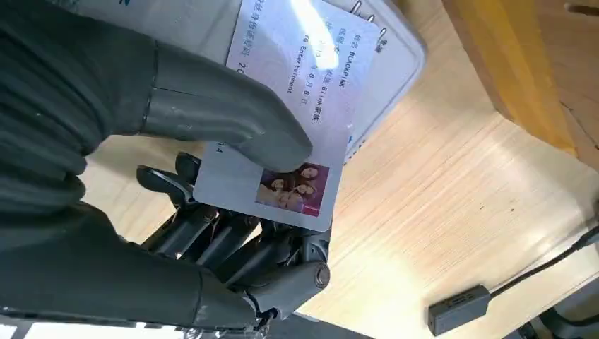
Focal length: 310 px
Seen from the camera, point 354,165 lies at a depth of 21cm.
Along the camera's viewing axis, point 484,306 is 35cm out.
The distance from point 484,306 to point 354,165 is 27cm.
